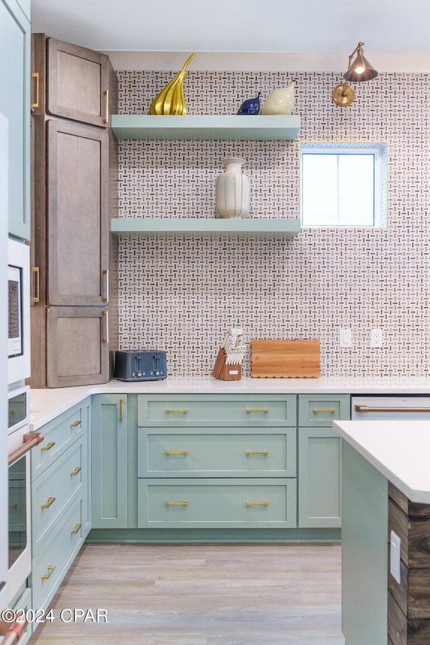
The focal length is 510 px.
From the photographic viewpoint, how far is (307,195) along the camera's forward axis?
338cm

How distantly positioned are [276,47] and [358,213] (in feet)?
3.77

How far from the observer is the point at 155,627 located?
2.03 m

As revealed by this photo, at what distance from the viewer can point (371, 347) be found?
3.27 m

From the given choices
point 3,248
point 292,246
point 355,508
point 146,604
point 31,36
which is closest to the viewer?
point 3,248

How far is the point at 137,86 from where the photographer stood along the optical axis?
323cm

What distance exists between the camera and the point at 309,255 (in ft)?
10.8

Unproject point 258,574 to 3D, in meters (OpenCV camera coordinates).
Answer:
(0.21, 1.21, 2.44)

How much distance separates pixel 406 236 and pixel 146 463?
2.14 metres

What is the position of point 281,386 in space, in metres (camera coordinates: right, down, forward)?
(0.36, 0.35, 2.77)

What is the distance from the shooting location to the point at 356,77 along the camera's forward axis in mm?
2832

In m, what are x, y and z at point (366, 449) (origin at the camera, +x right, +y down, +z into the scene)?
(0.43, 0.36, 1.44)

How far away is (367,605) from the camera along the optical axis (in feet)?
4.78

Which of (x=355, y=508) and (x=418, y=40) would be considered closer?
(x=355, y=508)

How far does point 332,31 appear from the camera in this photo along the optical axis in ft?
9.29

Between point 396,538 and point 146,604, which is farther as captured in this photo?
point 146,604

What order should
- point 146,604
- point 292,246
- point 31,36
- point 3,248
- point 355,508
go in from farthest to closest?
point 292,246 → point 31,36 → point 146,604 → point 355,508 → point 3,248

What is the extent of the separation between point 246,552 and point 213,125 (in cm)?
239

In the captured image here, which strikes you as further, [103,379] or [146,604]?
[103,379]

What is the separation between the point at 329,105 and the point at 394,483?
8.96 feet

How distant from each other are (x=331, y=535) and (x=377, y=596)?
1501mm

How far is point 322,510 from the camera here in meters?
2.74

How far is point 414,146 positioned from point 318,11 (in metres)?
1.09
